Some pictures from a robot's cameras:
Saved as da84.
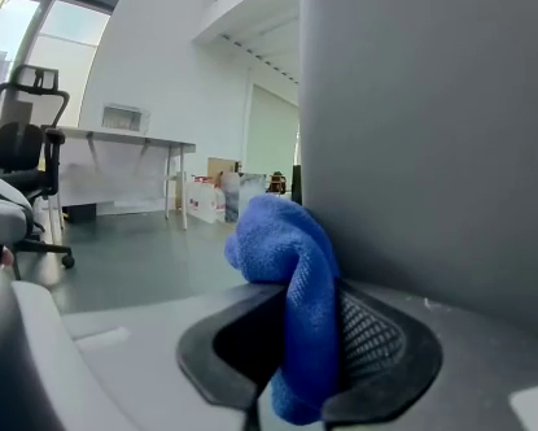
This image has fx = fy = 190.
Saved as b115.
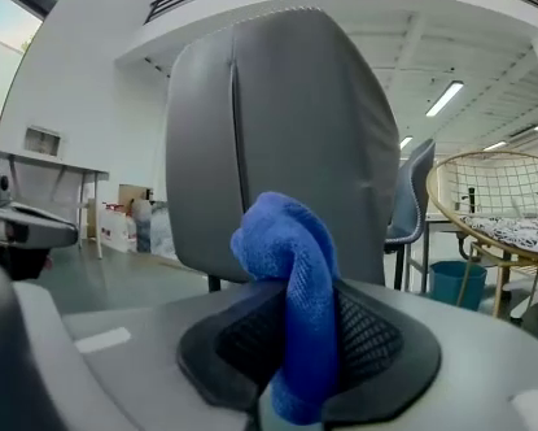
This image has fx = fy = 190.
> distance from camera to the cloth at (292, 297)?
0.3 ft.
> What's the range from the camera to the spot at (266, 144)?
0.8 ft.
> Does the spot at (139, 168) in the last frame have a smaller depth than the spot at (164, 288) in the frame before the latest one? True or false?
False.
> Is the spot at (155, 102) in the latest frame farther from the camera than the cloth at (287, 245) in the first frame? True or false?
True.
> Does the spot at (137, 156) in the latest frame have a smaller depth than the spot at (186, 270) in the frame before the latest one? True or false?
False.
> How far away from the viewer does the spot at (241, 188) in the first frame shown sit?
9.2 ft.
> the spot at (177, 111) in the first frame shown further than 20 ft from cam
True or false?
False.
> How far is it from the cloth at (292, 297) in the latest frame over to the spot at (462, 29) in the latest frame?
10.1 ft.
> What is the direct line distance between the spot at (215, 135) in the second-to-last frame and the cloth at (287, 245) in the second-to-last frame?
10.6 ft.
